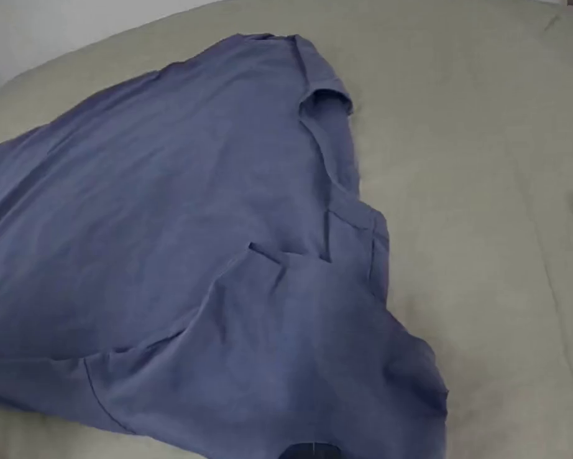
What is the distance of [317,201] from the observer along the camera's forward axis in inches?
10.60

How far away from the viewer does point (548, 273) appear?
0.660ft

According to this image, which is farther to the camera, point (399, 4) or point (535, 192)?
point (399, 4)

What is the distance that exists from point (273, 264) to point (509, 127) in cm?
27.6

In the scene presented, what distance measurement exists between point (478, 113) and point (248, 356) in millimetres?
323

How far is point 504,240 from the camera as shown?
0.737 ft

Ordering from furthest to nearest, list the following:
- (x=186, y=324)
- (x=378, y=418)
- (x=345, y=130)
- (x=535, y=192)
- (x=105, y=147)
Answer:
(x=105, y=147)
(x=345, y=130)
(x=535, y=192)
(x=186, y=324)
(x=378, y=418)

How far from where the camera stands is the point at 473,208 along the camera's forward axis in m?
0.248

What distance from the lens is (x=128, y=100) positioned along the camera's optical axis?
0.460 m

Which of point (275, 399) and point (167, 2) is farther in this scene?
point (167, 2)

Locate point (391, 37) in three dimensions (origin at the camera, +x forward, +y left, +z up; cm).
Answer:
(48.5, -15.1, 30.2)

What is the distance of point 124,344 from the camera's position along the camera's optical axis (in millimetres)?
224

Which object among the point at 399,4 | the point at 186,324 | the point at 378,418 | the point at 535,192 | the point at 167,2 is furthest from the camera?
the point at 167,2

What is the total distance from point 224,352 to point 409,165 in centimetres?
21.1

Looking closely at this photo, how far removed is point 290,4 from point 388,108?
1.840 feet

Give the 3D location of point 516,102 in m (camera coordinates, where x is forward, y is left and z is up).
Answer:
(0.331, -0.251, 0.155)

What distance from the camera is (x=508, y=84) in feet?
1.169

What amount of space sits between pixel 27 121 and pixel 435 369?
81.4 centimetres

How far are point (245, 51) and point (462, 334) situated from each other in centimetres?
42.9

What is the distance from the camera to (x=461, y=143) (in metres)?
0.297

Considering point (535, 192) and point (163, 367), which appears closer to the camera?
point (163, 367)

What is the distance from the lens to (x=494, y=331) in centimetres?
18.5

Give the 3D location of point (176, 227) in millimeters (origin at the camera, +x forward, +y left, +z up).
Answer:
(285, 91, 3)
